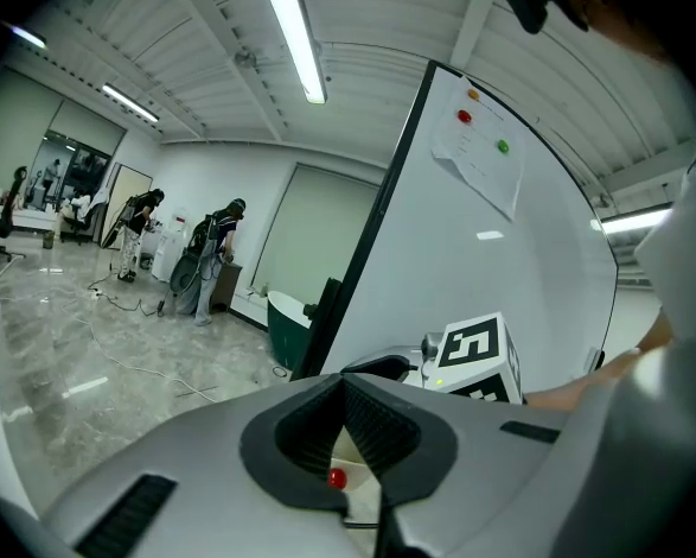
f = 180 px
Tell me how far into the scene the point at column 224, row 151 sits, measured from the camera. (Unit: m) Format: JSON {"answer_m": 2.551}
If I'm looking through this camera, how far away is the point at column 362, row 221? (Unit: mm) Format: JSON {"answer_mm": 2566}
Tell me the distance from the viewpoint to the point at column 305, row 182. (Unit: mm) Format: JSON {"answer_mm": 2604}
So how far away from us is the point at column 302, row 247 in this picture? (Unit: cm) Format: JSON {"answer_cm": 258.8}
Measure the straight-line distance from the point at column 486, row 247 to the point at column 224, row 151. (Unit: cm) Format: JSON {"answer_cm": 412.7}
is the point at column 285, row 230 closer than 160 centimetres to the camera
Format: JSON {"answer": false}
